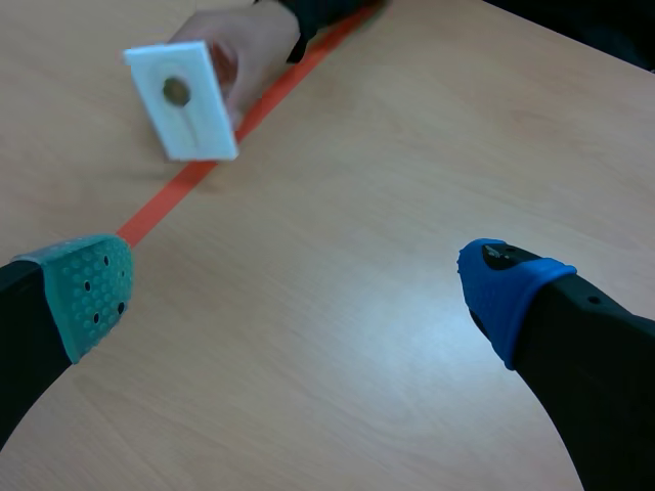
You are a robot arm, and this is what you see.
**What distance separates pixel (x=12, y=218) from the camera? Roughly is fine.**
31 cm

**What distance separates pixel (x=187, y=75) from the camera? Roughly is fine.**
27 cm

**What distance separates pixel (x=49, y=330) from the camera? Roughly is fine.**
8 cm

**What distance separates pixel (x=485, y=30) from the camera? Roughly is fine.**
50 cm

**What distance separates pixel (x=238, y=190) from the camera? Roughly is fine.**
35 cm

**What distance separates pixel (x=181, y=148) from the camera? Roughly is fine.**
31 cm

